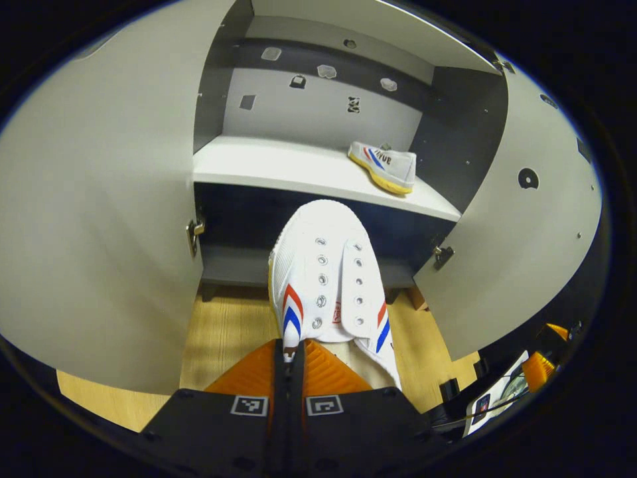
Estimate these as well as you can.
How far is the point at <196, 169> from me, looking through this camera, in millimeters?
Close to 160 mm.
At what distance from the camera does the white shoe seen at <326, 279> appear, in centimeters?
I'd say 14.0 cm.
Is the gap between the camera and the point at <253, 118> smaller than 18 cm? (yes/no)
no
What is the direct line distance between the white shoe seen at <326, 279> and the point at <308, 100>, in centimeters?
Straight line: 40.4 cm.
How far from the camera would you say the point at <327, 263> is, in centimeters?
The camera is 14.5 cm from the point at <327, 263>.
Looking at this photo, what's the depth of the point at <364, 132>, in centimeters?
It's roughly 41.7 cm from the lens.
